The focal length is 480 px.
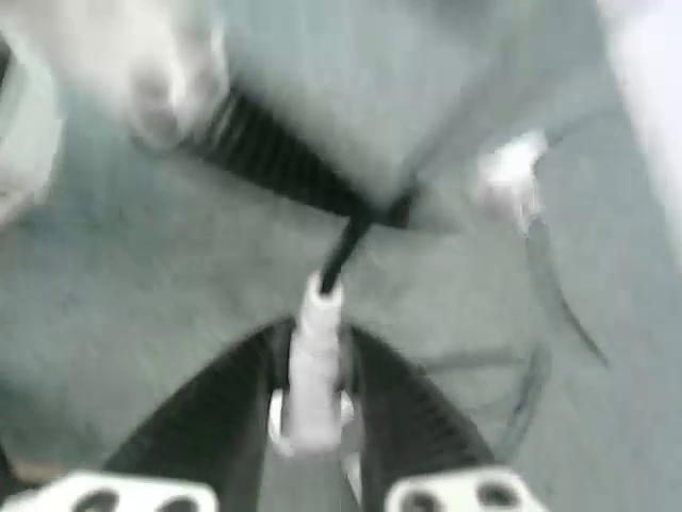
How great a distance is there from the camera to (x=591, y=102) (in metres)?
0.402

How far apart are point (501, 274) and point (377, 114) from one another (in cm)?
14.3

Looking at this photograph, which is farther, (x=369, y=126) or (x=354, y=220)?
(x=369, y=126)

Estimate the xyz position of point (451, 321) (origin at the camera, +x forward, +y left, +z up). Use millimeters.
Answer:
(327, -68, -44)

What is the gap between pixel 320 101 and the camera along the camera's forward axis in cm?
31.5

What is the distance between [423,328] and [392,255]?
52mm

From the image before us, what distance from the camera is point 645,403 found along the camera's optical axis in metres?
0.377

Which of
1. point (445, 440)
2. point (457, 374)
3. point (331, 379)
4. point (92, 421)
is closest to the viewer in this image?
point (445, 440)

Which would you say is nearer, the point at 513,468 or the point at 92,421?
the point at 92,421

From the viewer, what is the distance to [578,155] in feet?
1.273

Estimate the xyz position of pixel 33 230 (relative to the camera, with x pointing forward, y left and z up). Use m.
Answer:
(0.250, 0.165, 0.013)

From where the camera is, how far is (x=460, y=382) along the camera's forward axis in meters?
0.323

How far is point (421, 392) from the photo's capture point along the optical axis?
0.332 feet

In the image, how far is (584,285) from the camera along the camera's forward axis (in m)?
0.371

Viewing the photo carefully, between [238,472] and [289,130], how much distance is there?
59 mm

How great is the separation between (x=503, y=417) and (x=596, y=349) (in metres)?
0.097

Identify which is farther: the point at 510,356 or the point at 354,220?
the point at 510,356

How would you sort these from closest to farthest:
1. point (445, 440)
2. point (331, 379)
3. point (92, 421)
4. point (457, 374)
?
1. point (445, 440)
2. point (331, 379)
3. point (92, 421)
4. point (457, 374)

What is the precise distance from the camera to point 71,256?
10.02 inches

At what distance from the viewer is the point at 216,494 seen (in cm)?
7.3

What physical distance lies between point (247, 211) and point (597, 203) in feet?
0.913

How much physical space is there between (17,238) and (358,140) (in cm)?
20.2

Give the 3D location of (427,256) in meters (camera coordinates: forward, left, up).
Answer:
(0.327, -0.052, 0.000)
